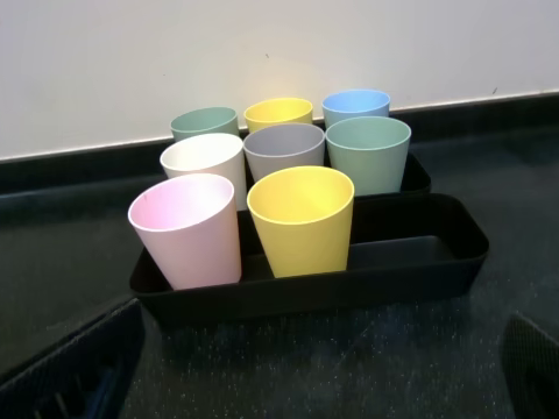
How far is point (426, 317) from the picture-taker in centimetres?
26.8

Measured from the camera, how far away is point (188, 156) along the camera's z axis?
1.229 ft

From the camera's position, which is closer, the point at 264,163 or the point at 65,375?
the point at 65,375

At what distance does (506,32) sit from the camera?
0.426 m

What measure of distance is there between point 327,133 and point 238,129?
127mm

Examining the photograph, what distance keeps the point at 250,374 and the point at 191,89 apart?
33.9 centimetres

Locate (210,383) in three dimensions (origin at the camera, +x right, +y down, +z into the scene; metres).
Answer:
(-0.045, 0.115, 0.252)

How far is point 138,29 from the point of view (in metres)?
0.427

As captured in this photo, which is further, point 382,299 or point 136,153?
point 136,153

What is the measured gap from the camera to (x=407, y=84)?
45.5cm

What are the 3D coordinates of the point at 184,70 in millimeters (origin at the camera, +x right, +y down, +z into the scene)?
(-110, -163, 448)

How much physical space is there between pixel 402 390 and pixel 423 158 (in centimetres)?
30.0

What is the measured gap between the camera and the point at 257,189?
280mm

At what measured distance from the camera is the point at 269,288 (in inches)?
10.55

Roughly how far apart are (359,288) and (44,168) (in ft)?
1.469

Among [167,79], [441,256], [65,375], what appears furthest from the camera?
[167,79]

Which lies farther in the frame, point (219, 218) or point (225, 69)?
point (225, 69)

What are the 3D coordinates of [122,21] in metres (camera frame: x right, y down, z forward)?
(-0.171, -0.207, 0.424)

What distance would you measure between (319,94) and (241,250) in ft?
0.746

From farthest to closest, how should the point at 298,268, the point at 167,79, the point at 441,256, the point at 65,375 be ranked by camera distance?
the point at 167,79, the point at 441,256, the point at 298,268, the point at 65,375

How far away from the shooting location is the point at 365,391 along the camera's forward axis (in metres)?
0.230

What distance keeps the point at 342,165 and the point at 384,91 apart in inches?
7.16

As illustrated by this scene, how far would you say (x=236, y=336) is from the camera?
0.922ft
